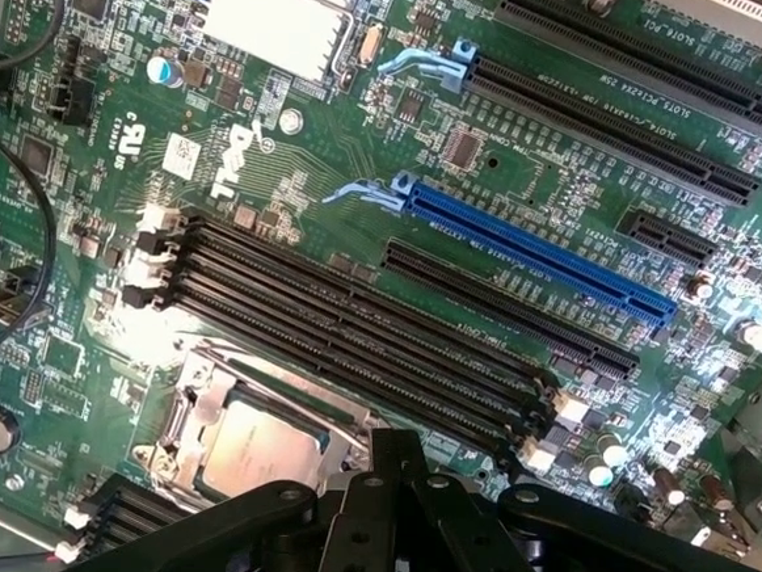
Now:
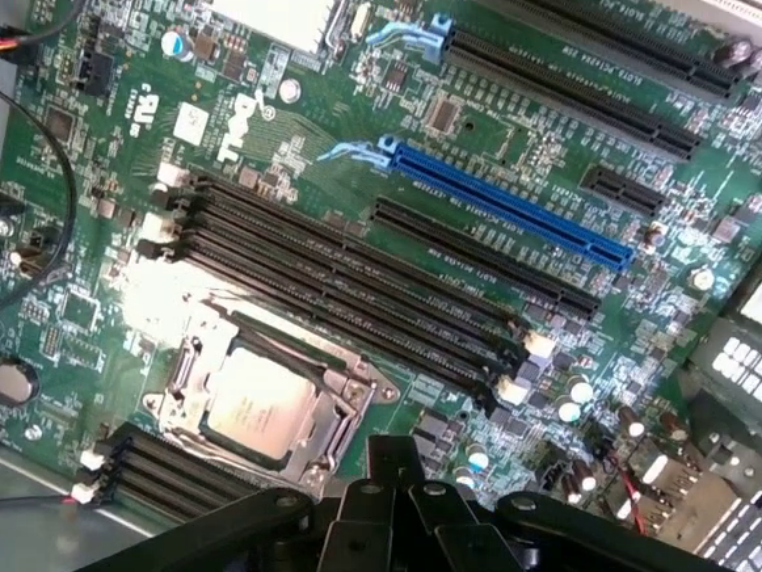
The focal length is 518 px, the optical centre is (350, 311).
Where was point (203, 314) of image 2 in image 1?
[197, 363]
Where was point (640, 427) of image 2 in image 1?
[680, 494]
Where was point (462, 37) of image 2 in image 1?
[487, 65]
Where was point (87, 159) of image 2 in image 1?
[67, 193]
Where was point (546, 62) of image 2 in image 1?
[581, 92]
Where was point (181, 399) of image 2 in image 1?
[174, 452]
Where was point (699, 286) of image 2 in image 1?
[749, 341]
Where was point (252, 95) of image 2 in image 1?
[249, 125]
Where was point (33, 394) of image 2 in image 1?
[14, 442]
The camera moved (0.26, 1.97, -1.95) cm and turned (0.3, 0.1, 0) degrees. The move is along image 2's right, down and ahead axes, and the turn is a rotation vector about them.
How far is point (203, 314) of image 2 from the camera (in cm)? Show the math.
Match in image 1: (197, 363)
Lens distortion: small
Without the rotation = (197, 363) rotated by (-0.3, -0.1, 0) degrees = (196, 366)
Parallax in y = 366 - 314 = 52 px
Pixels from centre = 366 - 311 = 55 px
Depth = (focal length * move down - pixels from centre * move ahead) / parallax = (518 * 1.97 - 55 * (-1.95)) / 52 = (1020.46 - (-107.25)) / 52 = 1127.71 / 52 = 21.7 cm
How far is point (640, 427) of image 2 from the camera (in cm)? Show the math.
Match in image 1: (680, 494)
Lens distortion: small
Without the rotation = (680, 494) rotated by (-0.3, -0.1, 0) degrees = (679, 497)
Parallax in y = 497 - 427 = 70 px
Pixels from centre = 497 - 311 = 186 px
Depth = (focal length * move down - pixels from centre * move ahead) / parallax = (518 * 1.97 - 186 * (-1.95)) / 70 = (1020.46 - (-362.7)) / 70 = 1383.16 / 70 = 19.8 cm
